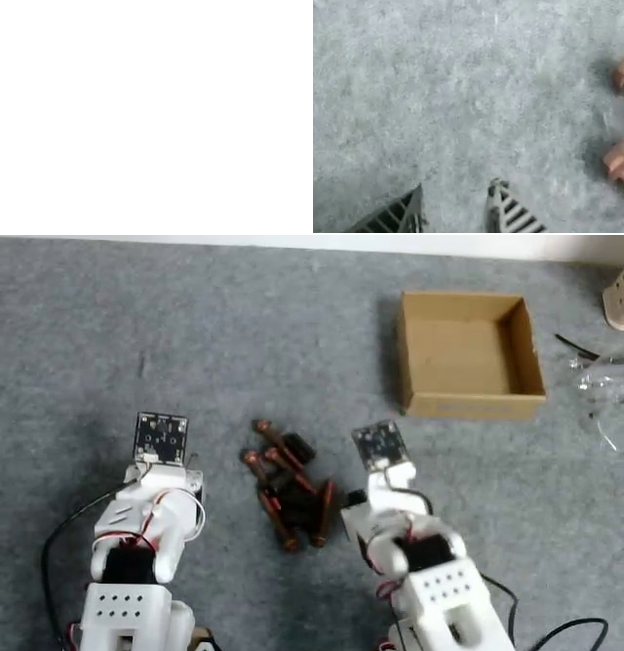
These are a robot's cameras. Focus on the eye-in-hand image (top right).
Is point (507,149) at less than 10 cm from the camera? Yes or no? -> no
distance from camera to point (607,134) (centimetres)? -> Approximately 19 cm.
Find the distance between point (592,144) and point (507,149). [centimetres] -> Close to 3 cm.
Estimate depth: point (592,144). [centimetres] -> Around 19 cm.
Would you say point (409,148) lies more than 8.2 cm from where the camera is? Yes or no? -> yes
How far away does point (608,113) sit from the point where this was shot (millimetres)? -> The camera is 196 mm from point (608,113).
